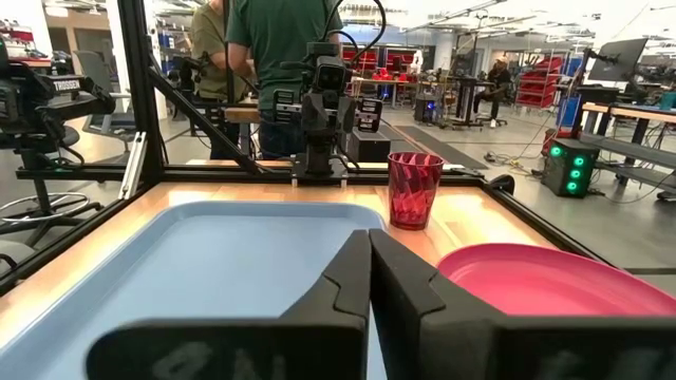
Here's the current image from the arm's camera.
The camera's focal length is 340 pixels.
How wide does the cup at x=414, y=168 measure?
=> About 7.2 centimeters across.
I'm curious how long the cup at x=414, y=168 is.
=> Approximately 13.0 centimeters.
What's the camera's distance to the cup at x=414, y=168?
=> Close to 52.1 centimeters.
